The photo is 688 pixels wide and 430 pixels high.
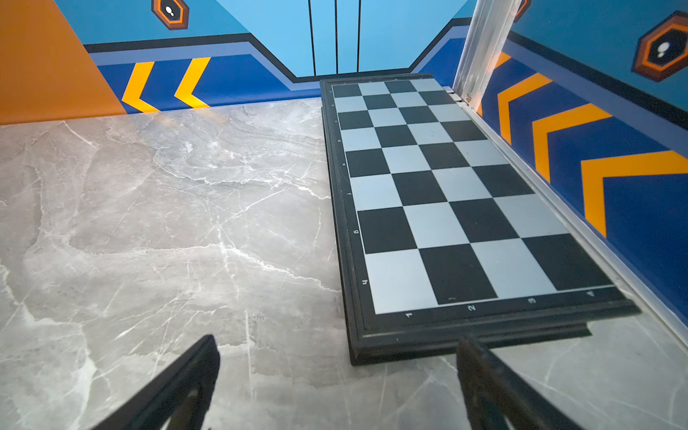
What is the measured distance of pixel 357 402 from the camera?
14.0 centimetres

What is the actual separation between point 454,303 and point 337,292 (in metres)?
0.080

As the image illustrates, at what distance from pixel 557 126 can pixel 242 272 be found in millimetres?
392

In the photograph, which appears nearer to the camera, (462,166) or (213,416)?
(213,416)

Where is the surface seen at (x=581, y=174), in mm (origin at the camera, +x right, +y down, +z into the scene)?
(281, -38, 276)

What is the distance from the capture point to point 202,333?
0.543ft

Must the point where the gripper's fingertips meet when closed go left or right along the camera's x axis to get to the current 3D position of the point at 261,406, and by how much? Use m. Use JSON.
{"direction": "left", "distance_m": 0.044}

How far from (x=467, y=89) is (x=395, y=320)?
43.7 cm

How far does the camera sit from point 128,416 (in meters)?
0.060

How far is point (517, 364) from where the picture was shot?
0.149 meters

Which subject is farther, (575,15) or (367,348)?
(575,15)

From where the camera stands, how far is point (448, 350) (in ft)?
0.503

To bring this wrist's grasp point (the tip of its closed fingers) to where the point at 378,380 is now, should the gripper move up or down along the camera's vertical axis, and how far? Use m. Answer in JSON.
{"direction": "down", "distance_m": 0.046}

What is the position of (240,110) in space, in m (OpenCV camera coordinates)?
(-0.146, -0.141, 0.368)

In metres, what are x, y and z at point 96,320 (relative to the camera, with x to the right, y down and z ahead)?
(-0.172, 0.074, 0.172)

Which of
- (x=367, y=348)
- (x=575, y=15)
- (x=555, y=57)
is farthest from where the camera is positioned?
(x=555, y=57)

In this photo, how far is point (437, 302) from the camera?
0.138 m

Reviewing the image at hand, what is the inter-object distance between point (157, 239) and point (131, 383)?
0.108 metres

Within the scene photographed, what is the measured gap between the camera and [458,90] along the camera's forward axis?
17.33 inches

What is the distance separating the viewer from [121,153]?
0.995ft

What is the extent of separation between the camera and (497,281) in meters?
0.144

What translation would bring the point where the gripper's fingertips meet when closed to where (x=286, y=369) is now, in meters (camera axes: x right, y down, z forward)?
(-0.032, 0.043, 0.056)

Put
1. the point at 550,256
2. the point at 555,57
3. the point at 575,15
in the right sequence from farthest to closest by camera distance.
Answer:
the point at 555,57 > the point at 575,15 > the point at 550,256

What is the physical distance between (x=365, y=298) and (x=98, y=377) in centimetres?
17.3

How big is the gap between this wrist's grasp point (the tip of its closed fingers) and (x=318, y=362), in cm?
7.1

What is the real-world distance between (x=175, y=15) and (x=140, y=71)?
0.101 metres
